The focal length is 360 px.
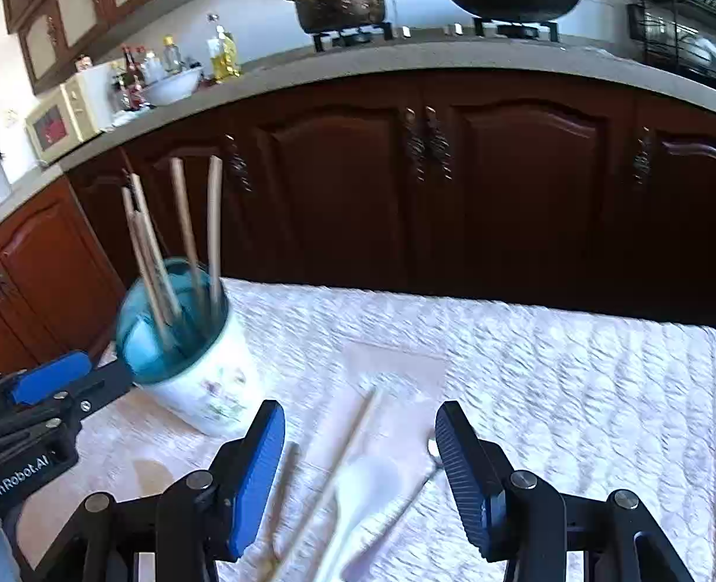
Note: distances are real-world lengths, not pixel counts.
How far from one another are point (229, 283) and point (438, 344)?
0.856 feet

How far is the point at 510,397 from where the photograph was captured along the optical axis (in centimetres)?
28.5

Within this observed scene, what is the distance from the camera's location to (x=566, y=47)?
0.43m

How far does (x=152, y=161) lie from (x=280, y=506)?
901 mm

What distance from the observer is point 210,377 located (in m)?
0.27

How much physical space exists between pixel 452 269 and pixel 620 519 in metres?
0.76

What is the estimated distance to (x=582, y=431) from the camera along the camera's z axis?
0.814 ft

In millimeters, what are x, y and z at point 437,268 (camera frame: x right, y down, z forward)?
(178, -52, 798)

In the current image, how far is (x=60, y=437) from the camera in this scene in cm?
8.8

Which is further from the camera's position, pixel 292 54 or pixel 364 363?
pixel 292 54

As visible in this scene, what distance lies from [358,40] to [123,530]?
3.148ft

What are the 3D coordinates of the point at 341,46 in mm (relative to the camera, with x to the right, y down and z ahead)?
(-38, -612, 754)

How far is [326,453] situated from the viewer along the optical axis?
288 mm

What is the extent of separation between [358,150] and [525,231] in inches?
14.51

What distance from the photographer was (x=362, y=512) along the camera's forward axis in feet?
0.79

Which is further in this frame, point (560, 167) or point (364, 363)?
point (560, 167)

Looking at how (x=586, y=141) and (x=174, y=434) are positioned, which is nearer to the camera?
(x=174, y=434)

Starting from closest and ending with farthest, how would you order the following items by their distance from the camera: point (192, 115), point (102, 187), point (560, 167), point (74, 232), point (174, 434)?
point (174, 434)
point (560, 167)
point (192, 115)
point (102, 187)
point (74, 232)

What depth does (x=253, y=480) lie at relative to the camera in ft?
0.26

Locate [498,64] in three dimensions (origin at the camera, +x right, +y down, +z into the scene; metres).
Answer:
(0.228, -0.374, 0.476)

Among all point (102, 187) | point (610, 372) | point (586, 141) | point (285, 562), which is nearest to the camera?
point (285, 562)

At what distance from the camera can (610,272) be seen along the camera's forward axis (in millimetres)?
653

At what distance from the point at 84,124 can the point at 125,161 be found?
0.50 m
